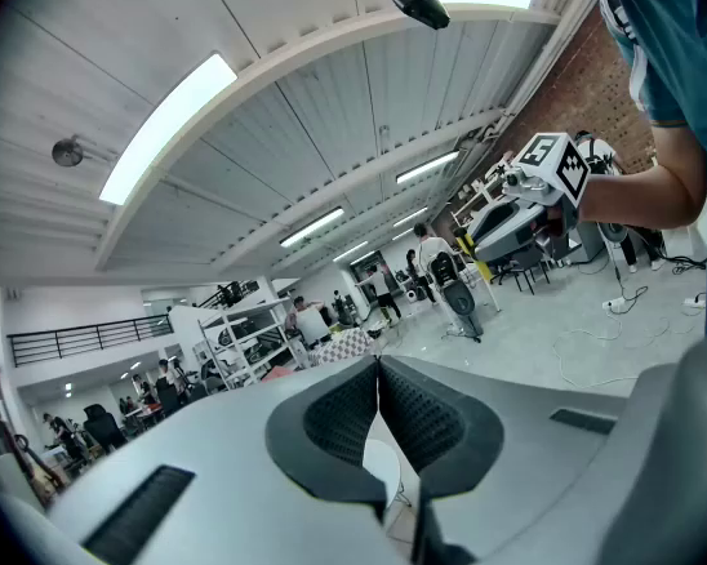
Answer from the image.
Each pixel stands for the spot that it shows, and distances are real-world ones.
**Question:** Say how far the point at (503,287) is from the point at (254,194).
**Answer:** Roughly 19.1 ft

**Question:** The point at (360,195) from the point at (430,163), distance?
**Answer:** Roughly 6.3 ft

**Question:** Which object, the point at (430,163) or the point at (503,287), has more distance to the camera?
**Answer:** The point at (503,287)

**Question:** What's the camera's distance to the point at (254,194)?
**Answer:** Roughly 9.4 ft

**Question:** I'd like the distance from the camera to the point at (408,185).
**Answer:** Roughly 17.8 ft

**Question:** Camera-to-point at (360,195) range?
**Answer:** Roughly 15.6 ft

